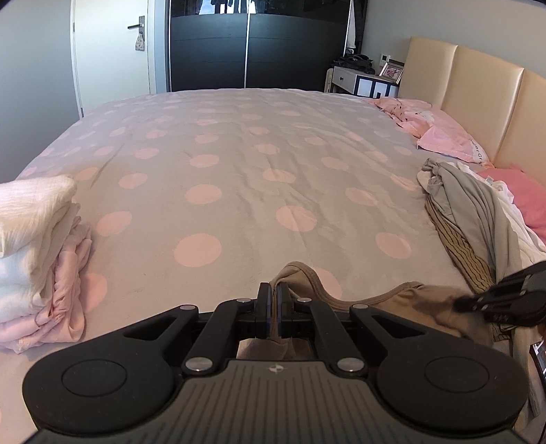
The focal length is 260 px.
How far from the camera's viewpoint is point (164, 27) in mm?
1616

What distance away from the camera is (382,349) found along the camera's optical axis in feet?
0.208

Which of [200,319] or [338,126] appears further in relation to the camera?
[338,126]

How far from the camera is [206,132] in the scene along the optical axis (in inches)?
29.54

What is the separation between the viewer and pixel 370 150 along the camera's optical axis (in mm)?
748

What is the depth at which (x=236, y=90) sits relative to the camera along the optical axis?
4.218 feet

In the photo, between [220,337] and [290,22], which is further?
[290,22]

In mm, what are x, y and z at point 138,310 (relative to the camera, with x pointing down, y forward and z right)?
(113, 285, -172)

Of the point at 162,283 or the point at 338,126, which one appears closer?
the point at 162,283

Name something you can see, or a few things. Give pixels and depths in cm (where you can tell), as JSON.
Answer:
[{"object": "padded headboard", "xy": [481, 86]}, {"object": "pink pillows", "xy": [447, 138], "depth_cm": 88.0}, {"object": "bed", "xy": [239, 162], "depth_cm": 60.5}]

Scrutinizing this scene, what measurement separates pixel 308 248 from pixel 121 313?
0.954ft

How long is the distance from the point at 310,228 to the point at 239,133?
0.460 meters

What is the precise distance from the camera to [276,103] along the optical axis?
42.59 inches

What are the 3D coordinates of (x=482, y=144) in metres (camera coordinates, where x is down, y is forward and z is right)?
(-0.381, 0.905, 1.018)

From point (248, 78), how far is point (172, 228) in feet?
7.062

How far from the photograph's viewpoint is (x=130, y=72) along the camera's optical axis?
1.797 metres

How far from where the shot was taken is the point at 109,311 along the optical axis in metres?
0.276

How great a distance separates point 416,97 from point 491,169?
32.92 inches
